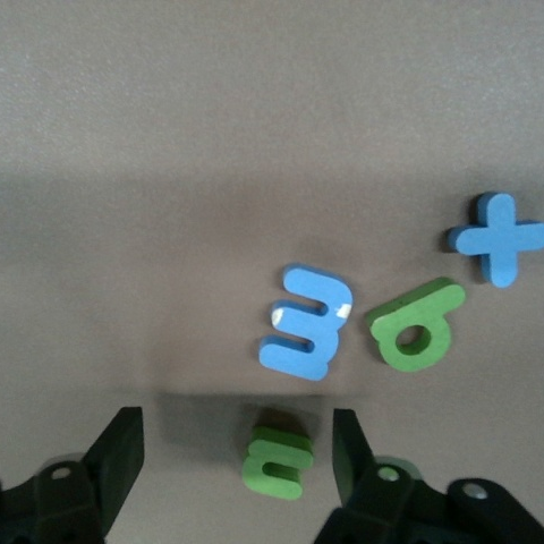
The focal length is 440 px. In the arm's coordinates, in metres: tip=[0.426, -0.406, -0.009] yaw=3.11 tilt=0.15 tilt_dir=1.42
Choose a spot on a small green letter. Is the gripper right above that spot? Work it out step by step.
Small green letter: pixel (278, 459)
Where the gripper would land: (236, 441)
Gap right in the picture ≈ 0.016 m
Gap up in the picture ≈ -0.002 m
Picture right, in the arm's axes = (cos(yaw), sin(yaw)) = (cos(3.11), sin(3.11)) = (-1.000, 0.032)
Picture up, in the arm's axes = (-sin(yaw), cos(yaw)) = (-0.032, -1.000)
Move = gap right × picture right + gap up × picture up = 0.016 × (-1.000, 0.032) + (-0.002) × (-0.032, -1.000) = (-0.016, 0.003) m
Goal = tip + move = (0.426, -0.406) + (-0.016, 0.003) = (0.410, -0.403) m
Length of the move = √((-0.016)² + 0.003²) = 0.016 m
Lined up (within 0.02 m)? 0.016 < 0.02, so yes
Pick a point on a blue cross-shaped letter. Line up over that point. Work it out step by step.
Blue cross-shaped letter: pixel (501, 238)
Where the gripper would land: (236, 441)
Gap right in the picture ≈ 0.086 m
Gap up in the picture ≈ 0.078 m
Picture right, in the arm's axes = (cos(yaw), sin(yaw)) = (cos(3.11), sin(3.11)) = (-1.000, 0.032)
Picture up, in the arm's axes = (-sin(yaw), cos(yaw)) = (-0.032, -1.000)
Move = gap right × picture right + gap up × picture up = 0.086 × (-1.000, 0.032) + 0.078 × (-0.032, -1.000) = (-0.088, -0.075) m
Goal = tip + move = (0.426, -0.406) + (-0.088, -0.075) = (0.338, -0.481) m
Length of the move = √((-0.088)² + (-0.075)²) = 0.116 m
Already lined up (within 0.02 m)? 0.116 ≥ 0.02, so no
